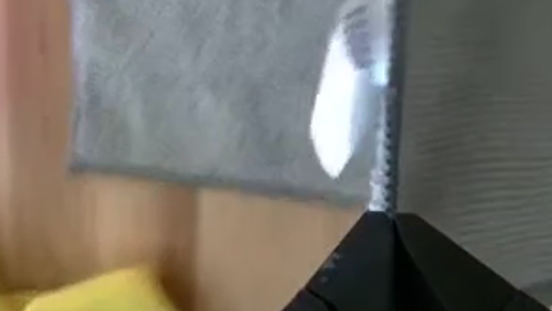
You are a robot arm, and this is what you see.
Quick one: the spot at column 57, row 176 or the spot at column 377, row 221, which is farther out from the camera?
The spot at column 57, row 176
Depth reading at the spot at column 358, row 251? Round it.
Roughly 3 inches
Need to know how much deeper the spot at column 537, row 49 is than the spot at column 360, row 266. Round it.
Roughly 2 inches
